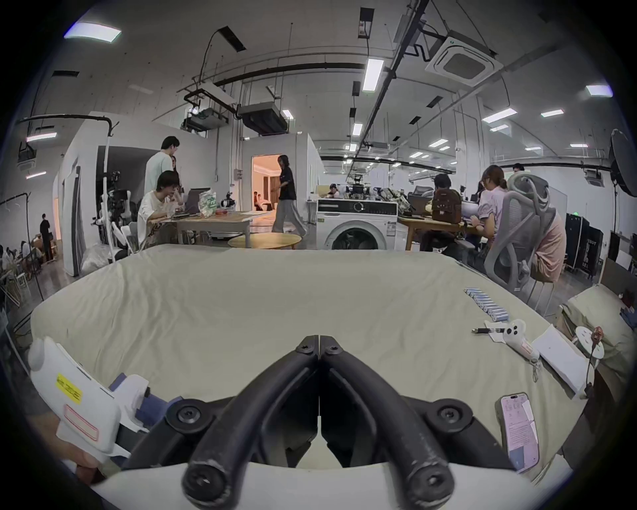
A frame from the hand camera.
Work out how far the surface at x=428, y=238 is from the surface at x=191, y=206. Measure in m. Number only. 2.43
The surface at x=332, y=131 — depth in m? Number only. 6.80
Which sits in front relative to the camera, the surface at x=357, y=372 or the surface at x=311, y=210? surface at x=357, y=372
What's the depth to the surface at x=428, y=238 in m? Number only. 1.93
